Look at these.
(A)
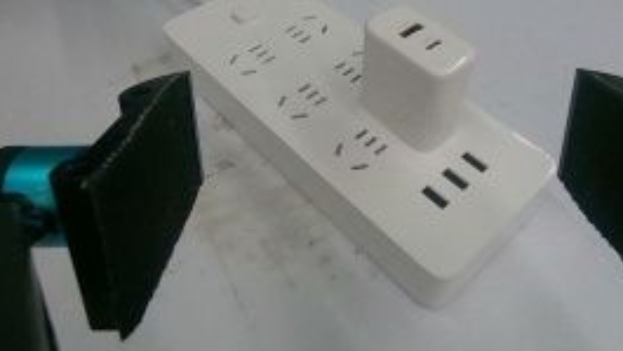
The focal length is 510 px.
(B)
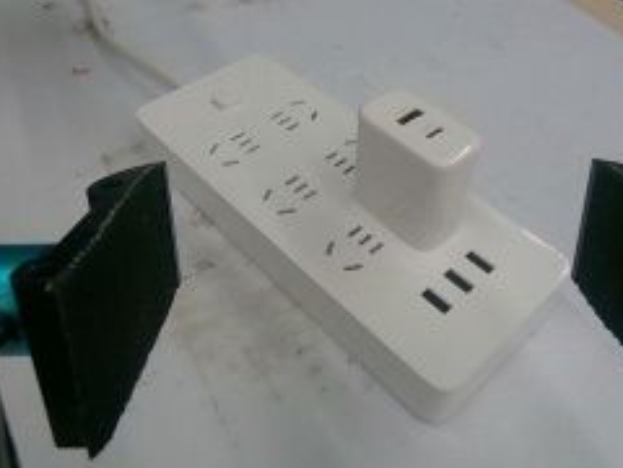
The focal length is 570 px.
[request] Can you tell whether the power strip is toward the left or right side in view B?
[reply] right
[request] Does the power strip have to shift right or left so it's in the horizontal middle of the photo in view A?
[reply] left
